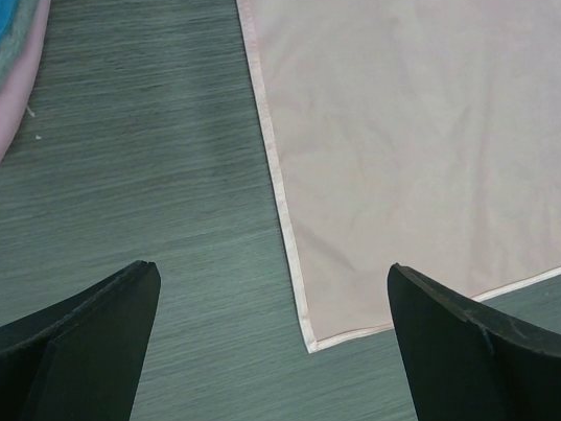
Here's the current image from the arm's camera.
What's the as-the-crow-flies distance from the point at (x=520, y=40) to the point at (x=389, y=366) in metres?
0.290
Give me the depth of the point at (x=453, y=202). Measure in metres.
0.339
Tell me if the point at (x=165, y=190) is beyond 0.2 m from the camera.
Yes.
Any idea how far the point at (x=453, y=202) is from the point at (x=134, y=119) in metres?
0.255
